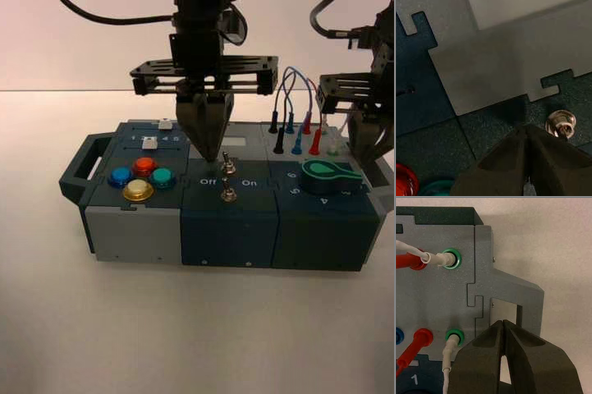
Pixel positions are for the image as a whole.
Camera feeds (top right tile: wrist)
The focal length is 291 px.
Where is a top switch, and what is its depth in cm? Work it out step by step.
Position in the image: (561, 124)
Opposite edges: (547, 119), (574, 126)
Apparent size = sqrt((574 - 547)**2 + (126 - 119)**2) = 28 px
Actual size ~ 1.5 cm
Depth = focal length * actual size / apparent size = 291 * 1.5 / 28 = 15.6 cm
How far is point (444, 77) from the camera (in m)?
0.136
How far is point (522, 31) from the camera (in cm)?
13.2
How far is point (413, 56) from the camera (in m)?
0.130
